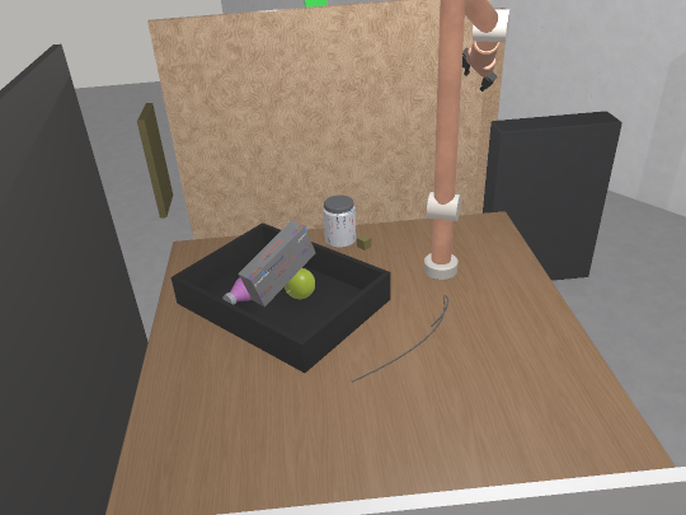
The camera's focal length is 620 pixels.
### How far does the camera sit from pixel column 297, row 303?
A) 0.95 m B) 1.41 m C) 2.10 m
B

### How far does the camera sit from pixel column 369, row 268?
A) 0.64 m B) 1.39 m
B

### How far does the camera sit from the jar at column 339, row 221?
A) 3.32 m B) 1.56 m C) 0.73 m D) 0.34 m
B

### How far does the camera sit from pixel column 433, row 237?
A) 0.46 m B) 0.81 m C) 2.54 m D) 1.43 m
D

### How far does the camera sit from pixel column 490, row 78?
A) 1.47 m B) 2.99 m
A

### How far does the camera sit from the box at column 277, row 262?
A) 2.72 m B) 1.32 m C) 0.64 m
B

